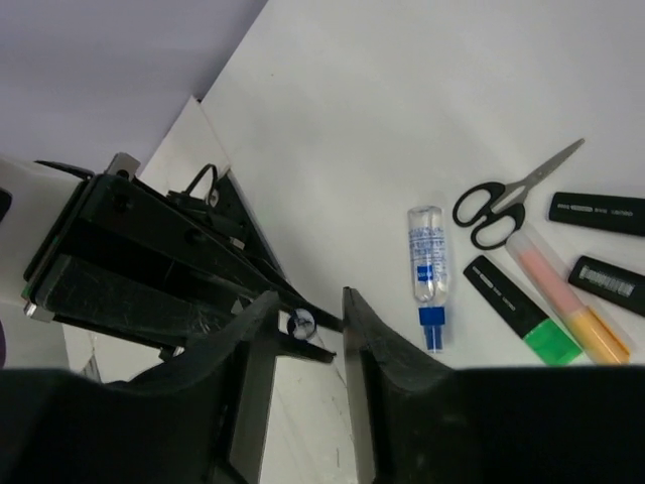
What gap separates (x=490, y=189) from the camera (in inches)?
13.69

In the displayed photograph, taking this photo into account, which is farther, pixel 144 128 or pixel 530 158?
pixel 144 128

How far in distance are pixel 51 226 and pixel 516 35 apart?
38.6 centimetres

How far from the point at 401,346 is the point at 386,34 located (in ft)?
1.429

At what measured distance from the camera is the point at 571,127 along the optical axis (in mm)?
317

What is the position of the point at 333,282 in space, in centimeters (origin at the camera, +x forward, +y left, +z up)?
(44.5, -1.0, -4.2)

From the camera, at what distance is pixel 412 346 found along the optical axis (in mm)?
91

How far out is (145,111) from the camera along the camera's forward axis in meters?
0.647

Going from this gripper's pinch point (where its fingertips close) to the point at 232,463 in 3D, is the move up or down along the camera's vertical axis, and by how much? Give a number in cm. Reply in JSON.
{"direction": "down", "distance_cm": 2.1}

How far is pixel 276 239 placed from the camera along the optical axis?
507 millimetres

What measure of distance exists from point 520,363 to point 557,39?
0.272m

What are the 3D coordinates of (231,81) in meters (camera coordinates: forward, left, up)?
(0.606, 0.142, 0.250)

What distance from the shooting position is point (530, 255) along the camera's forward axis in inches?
12.21

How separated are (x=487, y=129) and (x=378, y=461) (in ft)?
1.164

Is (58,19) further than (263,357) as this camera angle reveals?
Yes

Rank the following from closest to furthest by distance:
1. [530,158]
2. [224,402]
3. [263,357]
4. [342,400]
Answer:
1. [224,402]
2. [263,357]
3. [530,158]
4. [342,400]

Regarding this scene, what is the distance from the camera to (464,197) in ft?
1.188

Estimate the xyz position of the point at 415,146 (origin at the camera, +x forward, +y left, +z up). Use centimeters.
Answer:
(40.1, -9.2, 9.9)

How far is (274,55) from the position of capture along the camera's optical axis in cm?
55.0

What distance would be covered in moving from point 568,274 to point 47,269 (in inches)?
13.24

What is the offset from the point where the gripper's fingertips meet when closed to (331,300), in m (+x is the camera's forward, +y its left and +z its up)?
(0.295, -0.013, -0.043)

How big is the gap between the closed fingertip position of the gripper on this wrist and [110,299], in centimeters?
8.5

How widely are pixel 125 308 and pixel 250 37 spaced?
54.0 cm

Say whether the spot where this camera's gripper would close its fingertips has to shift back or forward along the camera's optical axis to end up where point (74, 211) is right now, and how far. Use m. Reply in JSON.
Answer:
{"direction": "forward", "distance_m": 0.020}

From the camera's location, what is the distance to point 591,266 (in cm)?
29.0

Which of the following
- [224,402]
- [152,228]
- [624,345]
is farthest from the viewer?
[624,345]

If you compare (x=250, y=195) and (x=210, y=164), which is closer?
(x=250, y=195)
